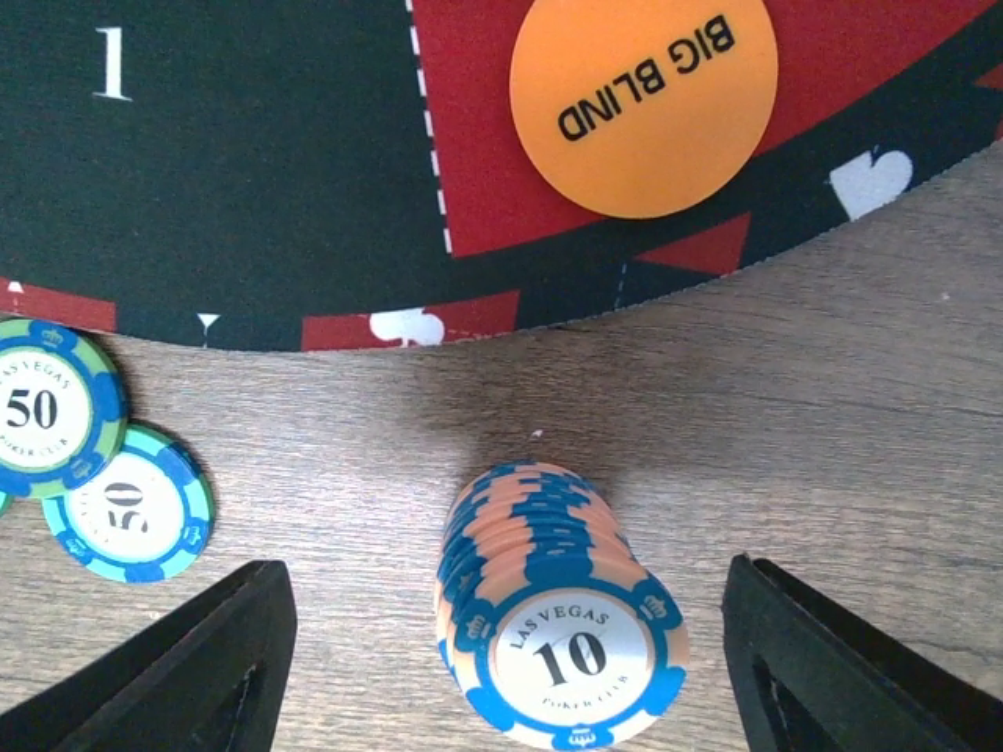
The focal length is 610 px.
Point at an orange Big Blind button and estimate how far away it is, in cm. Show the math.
Position in the image: (643, 97)
Edge pixels: (513, 109), (771, 109)
Span in pixels = 771 − 513 = 258 px
Actual span ≈ 4.8 cm
Depth = focal length × actual span ÷ span in pixels = 610 × 4.8 ÷ 258 = 11.3 cm
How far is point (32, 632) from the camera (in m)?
0.154
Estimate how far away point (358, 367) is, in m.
0.134
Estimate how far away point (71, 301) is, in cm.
13.0
